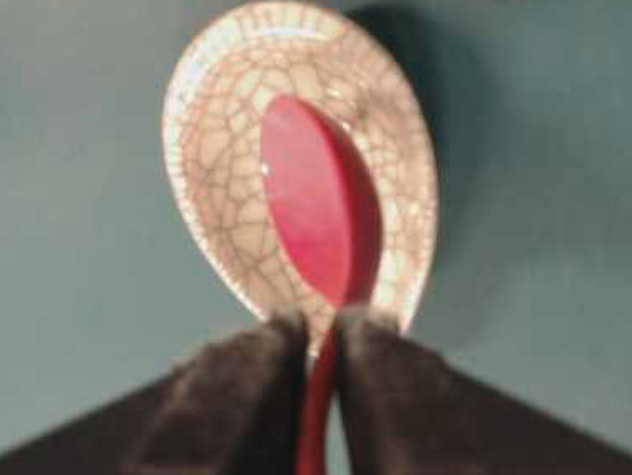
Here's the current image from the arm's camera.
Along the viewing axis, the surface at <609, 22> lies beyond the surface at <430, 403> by 13 centimetres.
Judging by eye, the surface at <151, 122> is 27 centimetres from the camera.
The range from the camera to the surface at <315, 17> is 23 centimetres.
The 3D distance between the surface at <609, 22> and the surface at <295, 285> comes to 9 centimetres.
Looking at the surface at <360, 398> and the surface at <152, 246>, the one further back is the surface at <152, 246>.
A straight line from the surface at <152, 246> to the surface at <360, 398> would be 17 centimetres long.
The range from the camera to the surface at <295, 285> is 26 centimetres.
